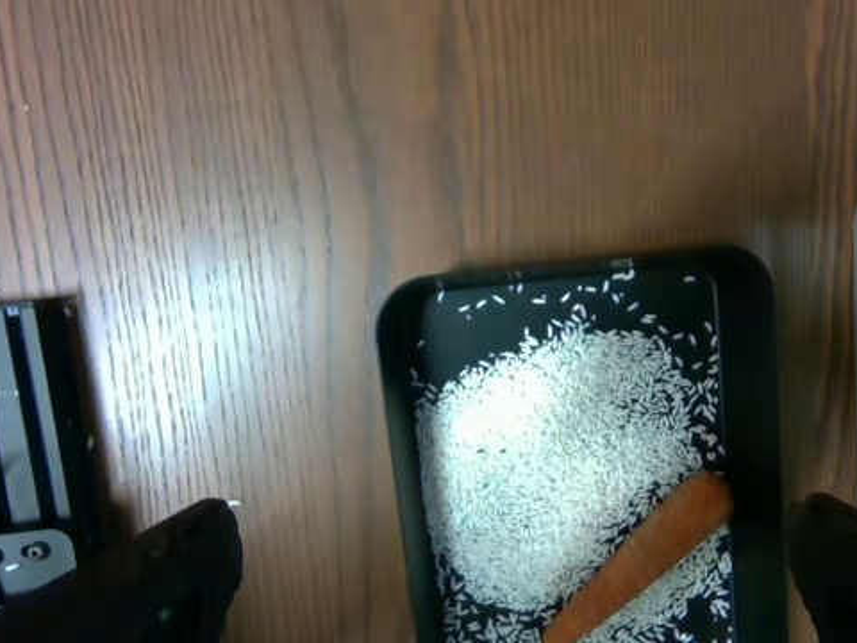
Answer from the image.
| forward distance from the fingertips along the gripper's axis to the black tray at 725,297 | 21.2 centimeters |
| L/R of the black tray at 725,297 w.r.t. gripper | Right |
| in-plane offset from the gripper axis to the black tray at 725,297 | Right by 11.5 centimeters, down by 5.1 centimeters |
